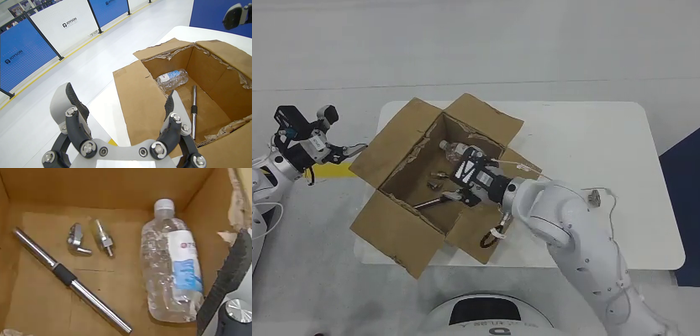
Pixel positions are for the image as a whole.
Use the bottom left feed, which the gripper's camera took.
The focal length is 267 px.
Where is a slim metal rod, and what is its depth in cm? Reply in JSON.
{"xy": [71, 279], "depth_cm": 37.2}
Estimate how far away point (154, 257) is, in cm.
37.4
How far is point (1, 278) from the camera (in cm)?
38.1
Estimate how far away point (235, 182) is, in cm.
29.4
